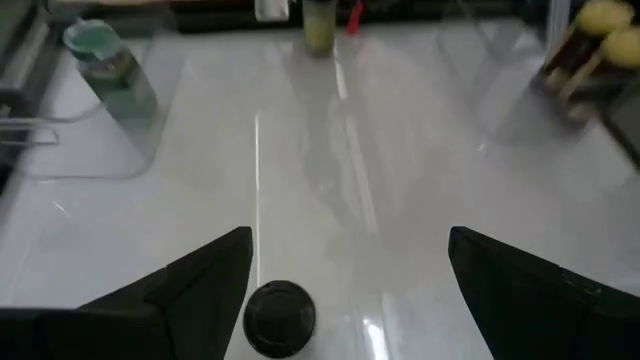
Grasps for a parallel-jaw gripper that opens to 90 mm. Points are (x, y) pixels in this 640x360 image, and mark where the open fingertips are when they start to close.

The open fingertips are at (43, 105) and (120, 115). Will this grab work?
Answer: No

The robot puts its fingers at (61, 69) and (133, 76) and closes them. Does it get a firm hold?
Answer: Yes

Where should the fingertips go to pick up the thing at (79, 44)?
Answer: [[66, 73], [139, 46]]

